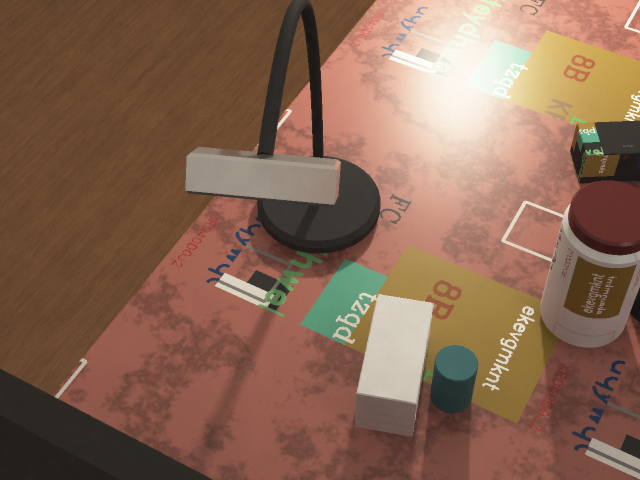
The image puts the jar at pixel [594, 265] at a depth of 85.2 cm.
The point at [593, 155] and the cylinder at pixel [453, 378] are 30.2 cm apart.
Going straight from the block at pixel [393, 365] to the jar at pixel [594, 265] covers 17.9 cm.
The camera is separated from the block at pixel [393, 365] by 86.8 cm.
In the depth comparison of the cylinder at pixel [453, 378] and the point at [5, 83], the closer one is the cylinder at pixel [453, 378].
